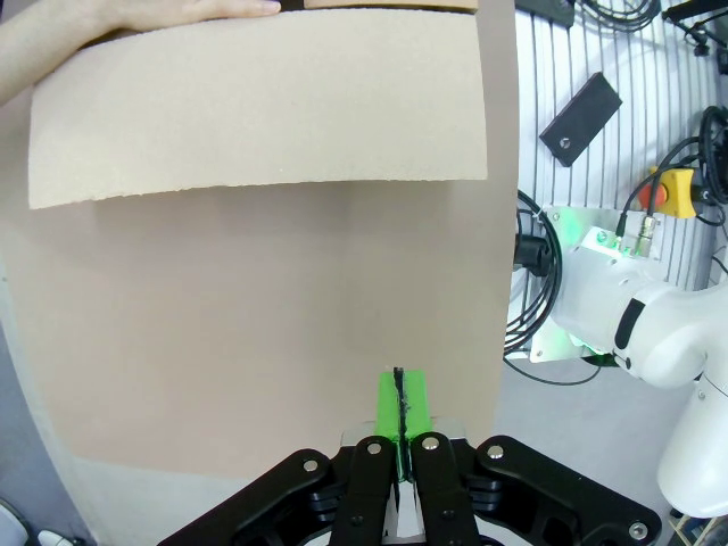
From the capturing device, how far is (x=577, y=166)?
57.2 centimetres

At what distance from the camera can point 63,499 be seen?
1.26 metres

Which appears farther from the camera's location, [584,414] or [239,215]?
[584,414]

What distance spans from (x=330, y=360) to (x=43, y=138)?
33.1 centimetres

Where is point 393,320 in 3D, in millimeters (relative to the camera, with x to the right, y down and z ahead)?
(37, 39, 420)

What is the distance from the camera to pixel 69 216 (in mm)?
323

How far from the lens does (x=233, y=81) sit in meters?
0.21

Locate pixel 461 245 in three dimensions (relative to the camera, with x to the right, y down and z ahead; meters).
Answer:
(0.107, -0.037, 0.411)

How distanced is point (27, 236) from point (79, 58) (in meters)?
0.21

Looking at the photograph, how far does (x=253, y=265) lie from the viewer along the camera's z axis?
0.38 m

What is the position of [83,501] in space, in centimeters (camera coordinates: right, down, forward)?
(-102.5, 82.3, 115.6)

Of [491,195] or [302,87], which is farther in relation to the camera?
[491,195]

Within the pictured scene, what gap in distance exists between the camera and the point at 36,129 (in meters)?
0.21

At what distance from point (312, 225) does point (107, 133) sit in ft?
0.66

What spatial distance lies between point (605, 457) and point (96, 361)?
1763mm

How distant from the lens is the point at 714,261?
622mm

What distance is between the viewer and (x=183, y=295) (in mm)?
370

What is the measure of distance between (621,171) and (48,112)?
2.512 ft

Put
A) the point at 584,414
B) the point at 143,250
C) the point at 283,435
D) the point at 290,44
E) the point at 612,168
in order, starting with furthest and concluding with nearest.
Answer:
the point at 584,414 > the point at 612,168 > the point at 283,435 > the point at 143,250 > the point at 290,44

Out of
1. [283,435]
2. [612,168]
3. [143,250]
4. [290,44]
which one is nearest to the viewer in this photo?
[290,44]

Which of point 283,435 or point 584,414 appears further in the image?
point 584,414

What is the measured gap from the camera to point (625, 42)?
520 millimetres

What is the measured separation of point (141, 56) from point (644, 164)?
0.76 metres
